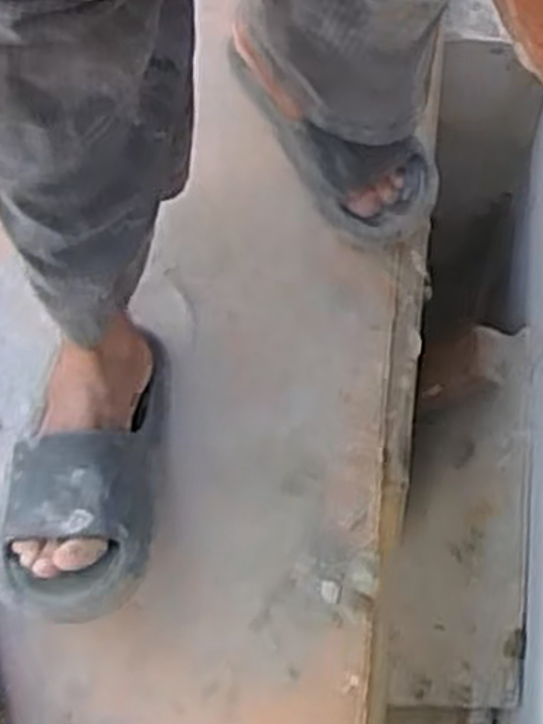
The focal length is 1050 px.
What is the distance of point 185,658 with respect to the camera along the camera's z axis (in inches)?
31.92

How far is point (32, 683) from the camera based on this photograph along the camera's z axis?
829 mm

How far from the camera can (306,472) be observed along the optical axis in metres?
0.86

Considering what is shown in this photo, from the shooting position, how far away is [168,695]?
2.623ft

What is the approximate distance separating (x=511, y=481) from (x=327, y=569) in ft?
1.04

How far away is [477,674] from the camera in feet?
3.42

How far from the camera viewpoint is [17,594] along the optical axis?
2.469ft

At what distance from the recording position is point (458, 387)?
1.17 meters

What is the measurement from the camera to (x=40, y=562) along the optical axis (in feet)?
2.46

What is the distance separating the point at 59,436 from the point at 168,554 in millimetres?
143

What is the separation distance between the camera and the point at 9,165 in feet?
2.10

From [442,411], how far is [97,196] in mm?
629

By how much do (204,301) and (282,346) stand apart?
3.08 inches

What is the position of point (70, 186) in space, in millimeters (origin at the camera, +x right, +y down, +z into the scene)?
(-121, -108, 650)

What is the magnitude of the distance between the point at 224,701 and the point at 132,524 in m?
0.15

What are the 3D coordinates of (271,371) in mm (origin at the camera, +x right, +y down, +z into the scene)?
(2, 7, 904)

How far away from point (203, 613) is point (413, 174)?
41.0 cm

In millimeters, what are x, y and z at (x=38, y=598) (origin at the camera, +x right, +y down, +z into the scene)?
(-158, 162, 763)
